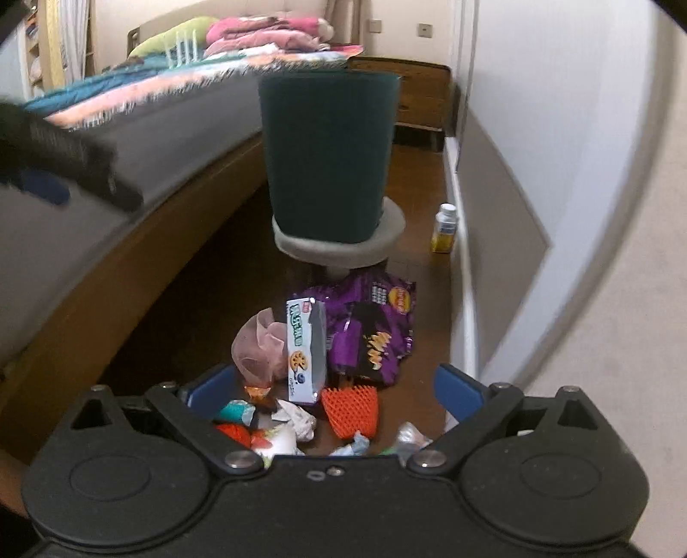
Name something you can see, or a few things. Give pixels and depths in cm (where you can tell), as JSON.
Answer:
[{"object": "low round stool", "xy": [339, 245], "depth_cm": 54.6}, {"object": "red scrap", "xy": [234, 432]}, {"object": "teal wrapper", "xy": [235, 411], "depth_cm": 45.8}]

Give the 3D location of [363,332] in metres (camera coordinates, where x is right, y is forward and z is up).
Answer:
(0.045, 0.532, -0.066)

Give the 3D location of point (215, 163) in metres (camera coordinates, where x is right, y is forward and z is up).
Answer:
(-0.245, 0.580, 0.263)

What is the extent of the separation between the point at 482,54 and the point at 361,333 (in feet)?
2.639

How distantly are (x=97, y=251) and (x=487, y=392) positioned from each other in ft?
1.545

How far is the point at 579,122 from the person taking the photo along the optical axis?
0.647ft

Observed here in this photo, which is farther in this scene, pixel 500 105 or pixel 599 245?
pixel 500 105

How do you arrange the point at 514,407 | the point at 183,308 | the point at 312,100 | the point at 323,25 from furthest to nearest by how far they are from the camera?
the point at 323,25
the point at 183,308
the point at 312,100
the point at 514,407

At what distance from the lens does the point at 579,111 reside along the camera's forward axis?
0.193m

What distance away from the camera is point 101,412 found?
7.0 centimetres

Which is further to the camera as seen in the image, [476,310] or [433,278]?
[433,278]

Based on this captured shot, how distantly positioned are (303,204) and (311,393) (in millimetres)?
300

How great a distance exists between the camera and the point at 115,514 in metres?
0.033

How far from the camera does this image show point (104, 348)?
1.155 feet

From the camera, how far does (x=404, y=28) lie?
124.9 centimetres

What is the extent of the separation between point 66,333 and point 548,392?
52.2 centimetres

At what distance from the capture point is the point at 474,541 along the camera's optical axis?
34 mm

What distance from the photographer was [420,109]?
4.138 feet
